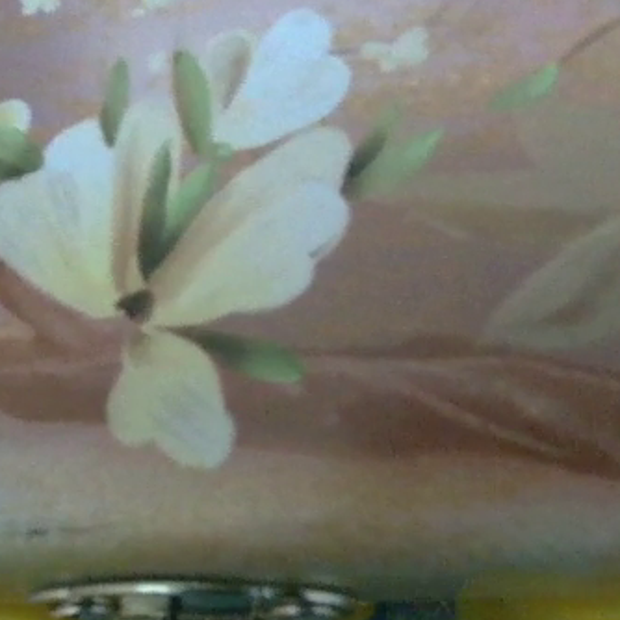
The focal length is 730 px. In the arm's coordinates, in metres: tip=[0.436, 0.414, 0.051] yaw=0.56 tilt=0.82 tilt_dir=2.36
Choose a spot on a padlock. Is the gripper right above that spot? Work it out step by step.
Padlock: pixel (238, 617)
Where the gripper would land: (302, 573)
Error right in the picture ≈ 0.006 m (measured in the arm's xy plane; from this camera angle, the point appears left of the landing spot)
Error up in the picture ≈ -0.002 m
Picture right, in the arm's axes = (cos(yaw), sin(yaw)) = (cos(0.56), sin(0.56)) = (0.847, 0.531)
Picture up, in the arm's axes = (-sin(yaw), cos(yaw)) = (-0.531, 0.847)
Move = error right · picture right + error up · picture up = 0.006 · (0.847, 0.531) + (-0.002) · (-0.531, 0.847) = (0.006, 0.001) m
Target = tip + move = (0.436, 0.414) + (0.006, 0.001) = (0.442, 0.415) m
Distance to move = √(0.006² + 0.001²) = 0.006 m
Lined up (within 0.02 m)? 0.006 < 0.02, so yes
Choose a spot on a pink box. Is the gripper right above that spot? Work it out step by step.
Pink box: pixel (477, 234)
Where the gripper would land: (302, 573)
Error right in the picture ≈ 0.024 m
Error up in the picture ≈ 0.021 m
Picture right, in the arm's axes = (cos(yaw), sin(yaw)) = (cos(0.56), sin(0.56)) = (0.847, 0.531)
Picture up, in the arm's axes = (-sin(yaw), cos(yaw)) = (-0.531, 0.847)
Move = error right · picture right + error up · picture up = 0.024 · (0.847, 0.531) + 0.021 · (-0.531, 0.847) = (0.009, 0.031) m
Target = tip + move = (0.436, 0.414) + (0.009, 0.031) = (0.445, 0.445) m
Distance to move = √(0.009² + 0.031²) = 0.032 m
Lined up (within 0.02 m)? 0.032 ≥ 0.02, so no
